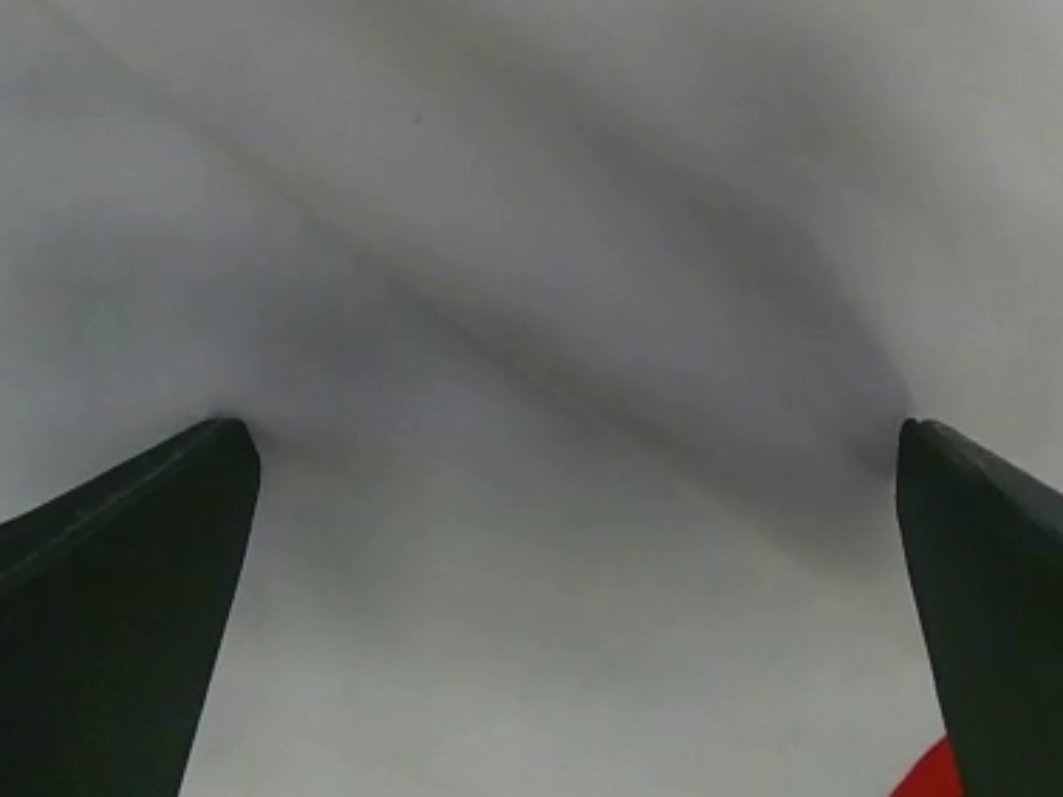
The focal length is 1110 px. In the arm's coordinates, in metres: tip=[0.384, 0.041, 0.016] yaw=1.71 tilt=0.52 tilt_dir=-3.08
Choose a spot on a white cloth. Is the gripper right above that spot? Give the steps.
White cloth: pixel (561, 43)
Where the gripper would land: (570, 429)
Error right in the image ≈ -0.002 m
Error up in the image ≈ 0.053 m
Image right, in the arm's axes = (cos(yaw), sin(yaw)) = (cos(1.71), sin(1.71)) = (-0.139, 0.990)
Image up, in the arm's axes = (-sin(yaw), cos(yaw)) = (-0.990, -0.139)
Move = error right × image right + error up × image up = -0.002 × (-0.139, 0.990) + 0.053 × (-0.990, -0.139) = (-0.052, -0.009) m
Target = tip + move = (0.384, 0.041) + (-0.052, -0.009) = (0.332, 0.032) m
Length of the move = √((-0.052)² + (-0.009)²) = 0.053 m
Lined up (within 0.02 m)? 0.053 ≥ 0.02, so no
